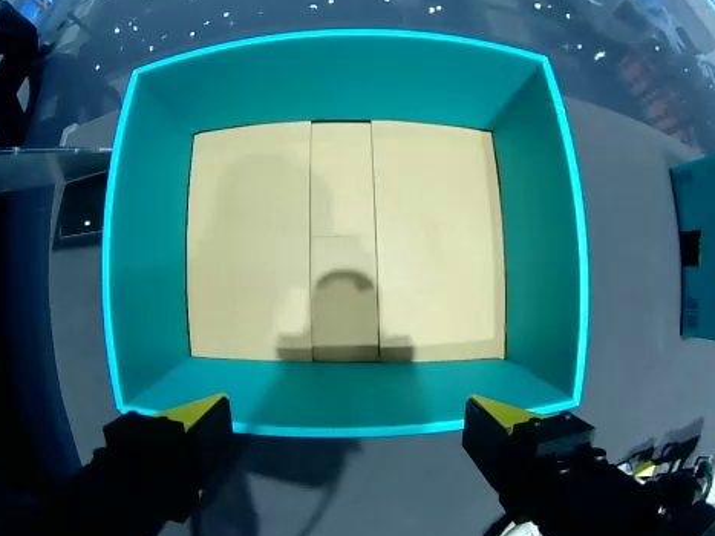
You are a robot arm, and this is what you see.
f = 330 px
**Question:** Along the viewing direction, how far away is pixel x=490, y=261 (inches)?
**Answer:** approximately 13.1 in

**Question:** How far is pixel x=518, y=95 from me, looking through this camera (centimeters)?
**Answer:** approximately 26.1 cm

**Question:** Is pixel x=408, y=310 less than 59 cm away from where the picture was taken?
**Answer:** yes

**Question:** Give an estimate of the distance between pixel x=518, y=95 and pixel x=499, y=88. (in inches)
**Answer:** approximately 0.9 in

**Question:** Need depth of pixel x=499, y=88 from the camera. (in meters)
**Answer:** approximately 0.259 m

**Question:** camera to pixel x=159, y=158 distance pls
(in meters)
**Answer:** approximately 0.266 m

